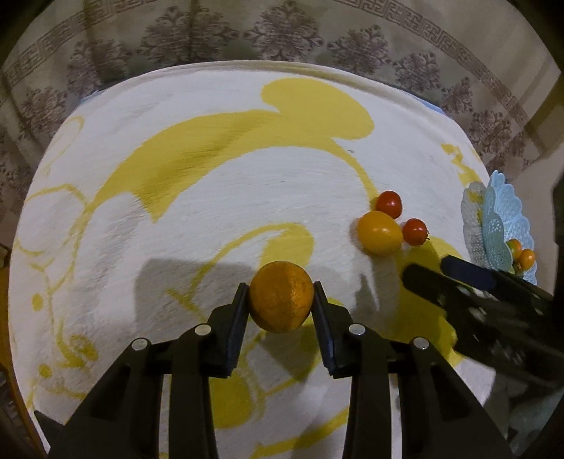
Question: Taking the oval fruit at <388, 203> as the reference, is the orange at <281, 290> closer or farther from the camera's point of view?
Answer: Closer.

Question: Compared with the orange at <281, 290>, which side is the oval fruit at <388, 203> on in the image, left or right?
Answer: Right.

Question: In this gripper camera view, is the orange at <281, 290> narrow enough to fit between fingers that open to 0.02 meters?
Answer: No.

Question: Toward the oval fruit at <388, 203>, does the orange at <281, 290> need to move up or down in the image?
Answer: Up.

